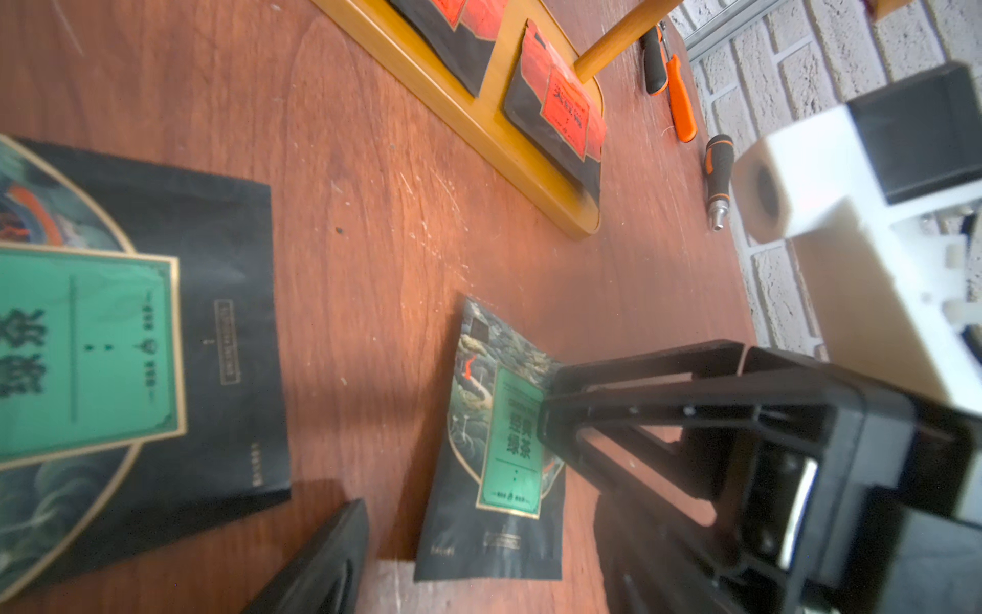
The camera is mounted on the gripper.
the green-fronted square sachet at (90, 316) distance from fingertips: 9.8 centimetres
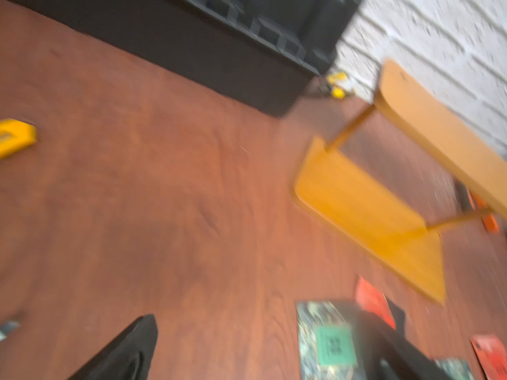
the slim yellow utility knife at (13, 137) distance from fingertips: 25.9 centimetres
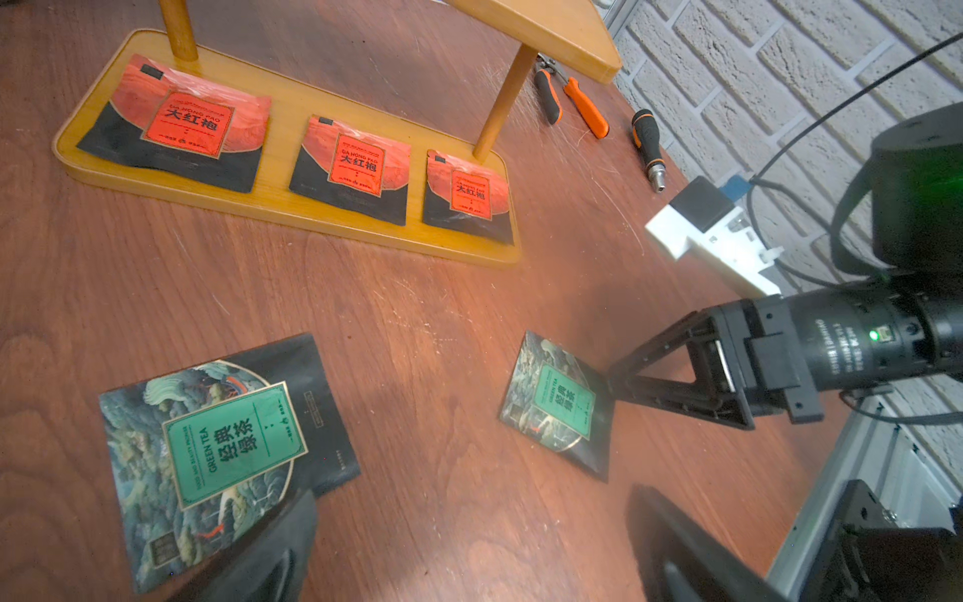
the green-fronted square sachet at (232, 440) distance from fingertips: 13.3 centimetres
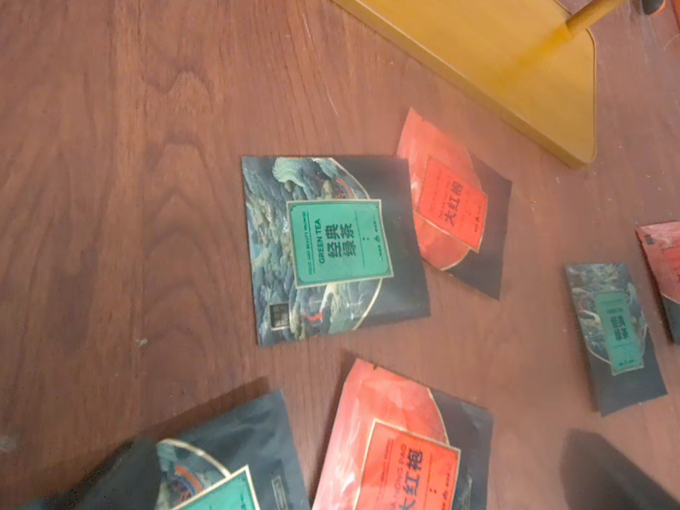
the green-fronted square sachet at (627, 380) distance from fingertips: 27.1 centimetres
